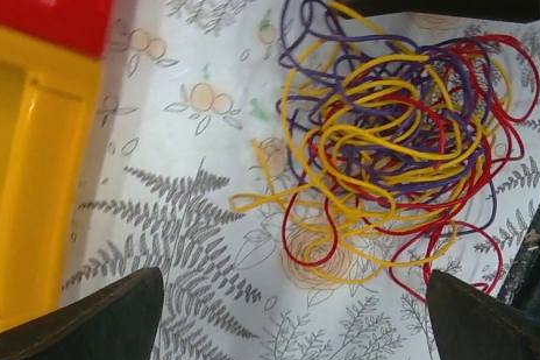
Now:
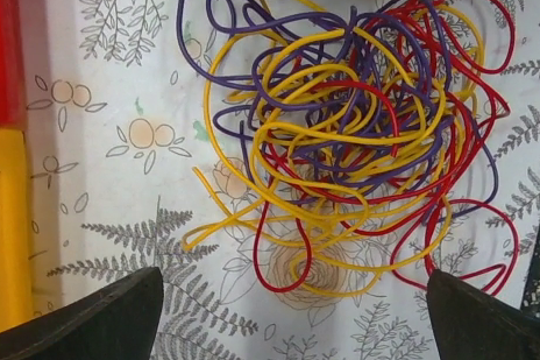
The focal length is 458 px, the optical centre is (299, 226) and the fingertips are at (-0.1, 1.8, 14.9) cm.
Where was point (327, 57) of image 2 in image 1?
[389, 75]
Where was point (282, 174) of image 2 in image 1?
[323, 164]
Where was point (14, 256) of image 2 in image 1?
[70, 179]
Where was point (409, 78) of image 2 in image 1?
[452, 108]
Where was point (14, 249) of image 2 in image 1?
[72, 172]
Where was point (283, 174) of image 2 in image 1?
[324, 164]
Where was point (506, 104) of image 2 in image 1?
[524, 150]
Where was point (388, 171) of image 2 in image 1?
[419, 182]
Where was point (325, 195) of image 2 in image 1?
[358, 190]
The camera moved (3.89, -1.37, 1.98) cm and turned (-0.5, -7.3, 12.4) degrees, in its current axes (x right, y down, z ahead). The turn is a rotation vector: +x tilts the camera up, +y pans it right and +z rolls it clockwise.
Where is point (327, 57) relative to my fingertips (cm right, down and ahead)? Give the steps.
In image 1: (389, 75)
Lens distortion: small
With the camera's turn undone = (389, 75) rotated by (0.5, 7.3, -12.4) degrees = (415, 43)
Parallax in x = 415 - 327 = 88 px
Pixels from centre = 415 - 299 = 116 px
Depth = (focal length * move right - pixels from centre * move ahead) / parallax = (458 * 3.89 - 116 * 1.98) / 88 = (1781.62 - 229.68) / 88 = 1551.94 / 88 = 17.6 cm
Right of the camera = (x - centre x) * depth / focal length = (327 - 299) * 17.6 / 458 = 1.1 cm
Down from the camera = (y - centre y) * depth / focal length = (57 - 226) * 17.6 / 458 = -6.5 cm
From the fingertips = (right, down, depth) - fingertips = (1.1, -6.5, 17.6) - (-0.1, 1.8, 14.9) = (1.2, -8.3, 2.7) cm
Would closing now pinch that exact spot? no
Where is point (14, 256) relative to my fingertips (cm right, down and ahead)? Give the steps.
In image 1: (70, 179)
Lens distortion: small
With the camera's turn undone = (70, 179) rotated by (0.5, 7.3, -12.4) degrees = (134, 219)
Parallax in x = 134 - 14 = 120 px
Pixels from centre = 134 - 299 = -165 px
Depth = (focal length * move right - pixels from centre * move ahead) / parallax = (458 * 3.89 - (-165) * 1.98) / 120 = (1781.62 - (-326.7)) / 120 = 2108.32 / 120 = 17.6 cm
Right of the camera: about -11.1 cm
Down from the camera: about 1.2 cm
From the fingertips = (right, down, depth) - fingertips = (-11.1, 1.2, 17.6) - (-0.1, 1.8, 14.9) = (-11.0, -0.6, 2.7) cm
Would closing now pinch that exact spot? no
